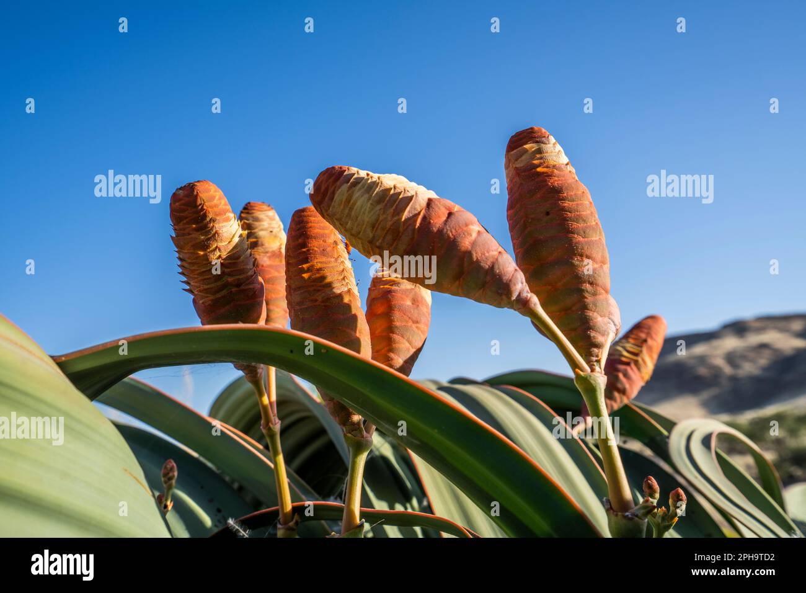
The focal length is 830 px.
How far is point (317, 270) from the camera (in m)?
0.23
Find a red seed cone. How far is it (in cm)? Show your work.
Position in the image: (560, 241)
Edge pixels: (521, 130), (601, 365)
Span in the image = √((601 − 521)² + (365 − 130)²) = 248 px
True span ≈ 6.7 cm
Distance = focal length × true span ÷ span in the image = 830 × 6.7 ÷ 248 = 22.4 cm
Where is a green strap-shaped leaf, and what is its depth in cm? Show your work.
Position in the image: (374, 401)
Edge pixels: (59, 356), (599, 534)
Span in the image = √((599 − 59)² + (534 − 356)²) = 569 px
True span ≈ 14.6 cm
Distance = focal length × true span ÷ span in the image = 830 × 14.6 ÷ 569 = 21.3 cm
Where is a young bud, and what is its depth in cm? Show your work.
Position in the image: (168, 485)
Edge pixels: (163, 512), (171, 459)
Span in the image = √((171 − 163)² + (512 − 459)²) = 54 px
True span ≈ 1.8 cm
Distance = focal length × true span ÷ span in the image = 830 × 1.8 ÷ 54 = 27.7 cm
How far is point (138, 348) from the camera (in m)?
0.20
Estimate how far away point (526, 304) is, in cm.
21.0
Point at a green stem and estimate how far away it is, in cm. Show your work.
Position in the image: (276, 450)
Edge pixels: (268, 367), (289, 533)
Span in the image = √((289 − 268)² + (533 − 367)²) = 167 px
True span ≈ 4.9 cm
Distance = focal length × true span ÷ span in the image = 830 × 4.9 ÷ 167 = 24.4 cm
